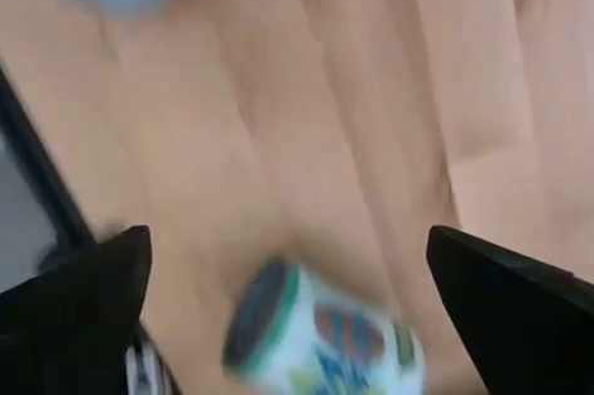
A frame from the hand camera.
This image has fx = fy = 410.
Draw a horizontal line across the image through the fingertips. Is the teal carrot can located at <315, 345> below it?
Yes.

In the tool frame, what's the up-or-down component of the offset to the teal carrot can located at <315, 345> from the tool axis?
Down: 98mm.

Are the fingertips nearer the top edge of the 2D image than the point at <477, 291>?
Yes.

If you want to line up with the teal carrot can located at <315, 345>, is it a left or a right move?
Right.

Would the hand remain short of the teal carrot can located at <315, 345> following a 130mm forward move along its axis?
No.

